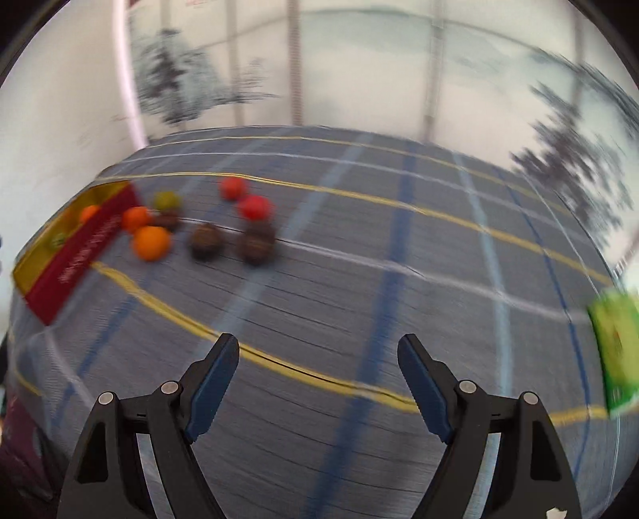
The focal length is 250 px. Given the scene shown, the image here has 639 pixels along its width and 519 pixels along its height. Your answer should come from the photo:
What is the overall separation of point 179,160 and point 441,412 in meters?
0.587

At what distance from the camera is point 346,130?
523mm

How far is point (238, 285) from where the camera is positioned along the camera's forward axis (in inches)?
7.65

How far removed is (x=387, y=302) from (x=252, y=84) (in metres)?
1.199

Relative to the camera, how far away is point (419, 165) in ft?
1.223

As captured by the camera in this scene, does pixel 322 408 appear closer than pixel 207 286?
Yes

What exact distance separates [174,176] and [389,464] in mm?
494

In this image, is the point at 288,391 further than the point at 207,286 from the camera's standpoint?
No

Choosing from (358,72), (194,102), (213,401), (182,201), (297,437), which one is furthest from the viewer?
(194,102)

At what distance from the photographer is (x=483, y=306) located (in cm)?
17.4

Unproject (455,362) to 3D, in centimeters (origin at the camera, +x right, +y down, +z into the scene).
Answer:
(9.4, 6.2, 14.3)

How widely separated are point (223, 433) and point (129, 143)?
7.116 ft

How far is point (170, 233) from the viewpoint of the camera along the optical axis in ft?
0.808

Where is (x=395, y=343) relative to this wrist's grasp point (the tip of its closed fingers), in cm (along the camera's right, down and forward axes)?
(5.1, 1.2, 2.7)

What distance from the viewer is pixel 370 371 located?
0.144 m

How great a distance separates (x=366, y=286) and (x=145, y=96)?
197.3 centimetres

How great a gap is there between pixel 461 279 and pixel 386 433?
0.147 metres

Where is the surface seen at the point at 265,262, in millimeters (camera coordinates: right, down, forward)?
(-46, -9, 212)

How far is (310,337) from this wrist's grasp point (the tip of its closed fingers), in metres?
0.034

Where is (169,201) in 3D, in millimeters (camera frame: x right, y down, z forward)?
(-183, -87, 254)

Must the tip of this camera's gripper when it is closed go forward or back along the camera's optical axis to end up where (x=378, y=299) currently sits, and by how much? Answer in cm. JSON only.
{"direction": "forward", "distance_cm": 5.3}

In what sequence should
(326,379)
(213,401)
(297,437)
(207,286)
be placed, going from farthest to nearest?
(207,286) > (326,379) > (297,437) > (213,401)

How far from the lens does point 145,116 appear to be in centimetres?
120.2

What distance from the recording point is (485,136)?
22.92 inches

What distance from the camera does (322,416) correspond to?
12.5cm

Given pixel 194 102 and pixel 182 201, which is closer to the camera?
pixel 182 201

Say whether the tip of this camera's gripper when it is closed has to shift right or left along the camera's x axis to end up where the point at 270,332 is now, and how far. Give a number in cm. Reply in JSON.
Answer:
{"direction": "left", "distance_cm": 3.4}
